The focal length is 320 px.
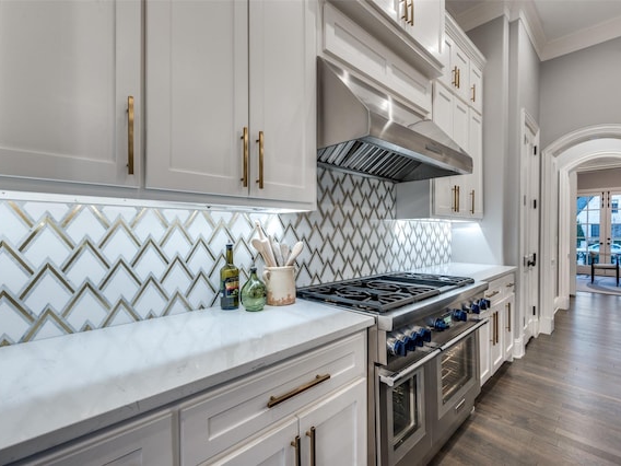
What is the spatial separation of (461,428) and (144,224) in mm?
2162

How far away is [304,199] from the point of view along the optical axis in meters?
1.42

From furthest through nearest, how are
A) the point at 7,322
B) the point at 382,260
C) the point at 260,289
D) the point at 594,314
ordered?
the point at 594,314
the point at 382,260
the point at 260,289
the point at 7,322

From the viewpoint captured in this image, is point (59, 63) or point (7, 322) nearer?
point (59, 63)

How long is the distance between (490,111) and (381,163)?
1868mm

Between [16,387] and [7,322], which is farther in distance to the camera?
[7,322]

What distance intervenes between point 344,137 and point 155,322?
3.56 feet

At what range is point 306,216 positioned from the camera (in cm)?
186

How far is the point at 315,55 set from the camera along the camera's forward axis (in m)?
1.48

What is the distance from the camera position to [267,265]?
4.98 ft

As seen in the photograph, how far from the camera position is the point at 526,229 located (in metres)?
3.36

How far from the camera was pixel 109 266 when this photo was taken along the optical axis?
120 cm

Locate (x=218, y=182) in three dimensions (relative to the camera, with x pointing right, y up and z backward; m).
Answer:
(-0.32, 0.18, -1.12)

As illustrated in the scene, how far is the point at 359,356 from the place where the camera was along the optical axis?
1256mm

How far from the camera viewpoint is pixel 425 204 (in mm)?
2352

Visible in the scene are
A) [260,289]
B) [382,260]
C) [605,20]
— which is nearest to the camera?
[260,289]

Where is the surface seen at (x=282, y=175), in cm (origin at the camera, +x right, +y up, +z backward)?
(-11, 24, -132)

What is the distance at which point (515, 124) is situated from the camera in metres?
3.17

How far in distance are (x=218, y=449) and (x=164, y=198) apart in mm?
723

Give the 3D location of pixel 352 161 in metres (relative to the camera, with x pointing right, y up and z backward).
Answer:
(0.25, 0.42, -1.91)

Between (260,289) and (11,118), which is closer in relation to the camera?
(11,118)

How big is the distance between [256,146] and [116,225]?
0.60 m

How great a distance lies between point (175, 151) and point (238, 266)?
2.30 ft
